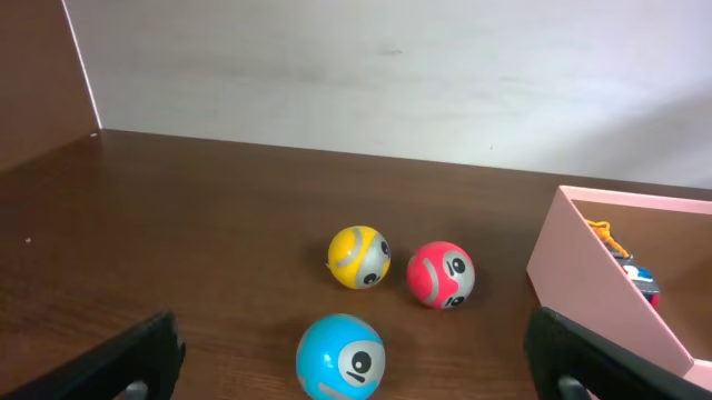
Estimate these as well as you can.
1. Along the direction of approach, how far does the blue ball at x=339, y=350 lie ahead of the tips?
Something like 8.7 cm.
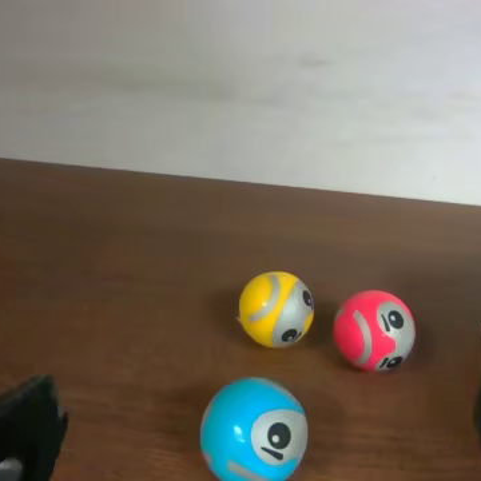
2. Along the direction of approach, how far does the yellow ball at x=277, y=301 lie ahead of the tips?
Something like 19.8 cm.
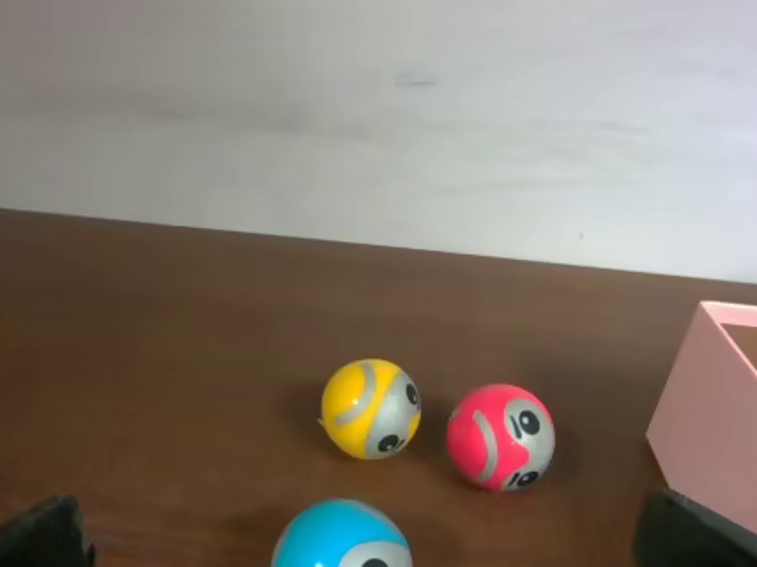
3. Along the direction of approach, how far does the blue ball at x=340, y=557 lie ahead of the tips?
Something like 8.7 cm.
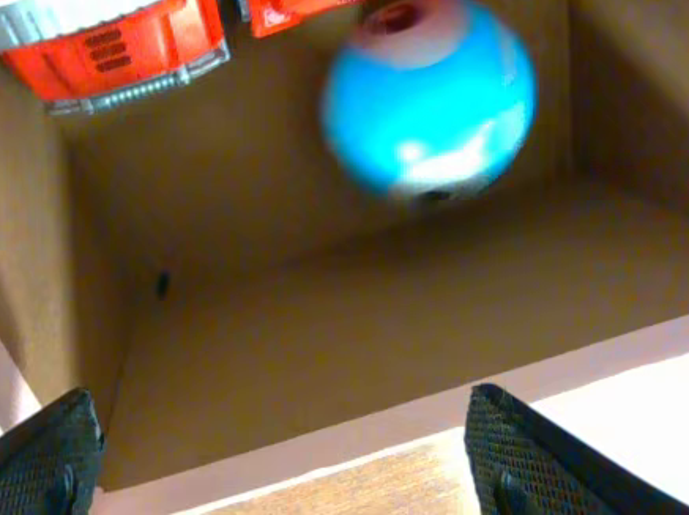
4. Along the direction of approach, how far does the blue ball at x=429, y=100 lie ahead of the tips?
Something like 7.2 cm.
